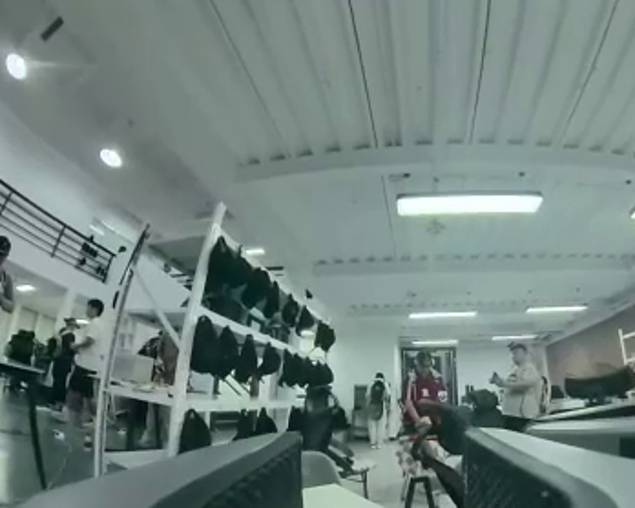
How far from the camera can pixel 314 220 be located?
3.11m

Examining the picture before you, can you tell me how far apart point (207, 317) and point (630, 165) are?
3165 mm

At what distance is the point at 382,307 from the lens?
4.71m

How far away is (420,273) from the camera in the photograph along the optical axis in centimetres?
344.3

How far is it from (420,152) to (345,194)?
0.88 m

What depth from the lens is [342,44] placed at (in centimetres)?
148.5

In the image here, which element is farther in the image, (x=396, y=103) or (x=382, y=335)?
(x=382, y=335)

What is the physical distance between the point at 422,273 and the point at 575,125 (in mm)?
2451

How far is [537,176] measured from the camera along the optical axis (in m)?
1.89

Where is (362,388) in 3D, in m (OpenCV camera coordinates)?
(0.749, 2.474, 4.654)

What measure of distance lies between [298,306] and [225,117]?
61.25 inches

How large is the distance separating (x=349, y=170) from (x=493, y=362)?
453.6cm

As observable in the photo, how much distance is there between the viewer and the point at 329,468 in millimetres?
1175

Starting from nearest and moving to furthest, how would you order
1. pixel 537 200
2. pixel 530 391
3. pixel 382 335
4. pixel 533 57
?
pixel 533 57, pixel 537 200, pixel 530 391, pixel 382 335

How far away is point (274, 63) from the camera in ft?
5.46

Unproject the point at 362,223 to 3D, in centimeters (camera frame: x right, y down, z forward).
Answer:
(48.4, -34.0, 304.4)

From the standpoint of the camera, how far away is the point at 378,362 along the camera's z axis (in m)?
4.70

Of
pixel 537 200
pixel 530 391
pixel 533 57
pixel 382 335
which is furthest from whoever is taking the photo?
pixel 382 335

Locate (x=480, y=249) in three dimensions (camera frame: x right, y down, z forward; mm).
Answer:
(2025, -110, 3062)

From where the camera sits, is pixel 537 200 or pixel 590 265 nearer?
pixel 537 200

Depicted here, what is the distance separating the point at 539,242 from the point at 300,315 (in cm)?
290.8

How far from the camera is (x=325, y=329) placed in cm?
274.9

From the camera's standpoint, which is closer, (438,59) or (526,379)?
(438,59)
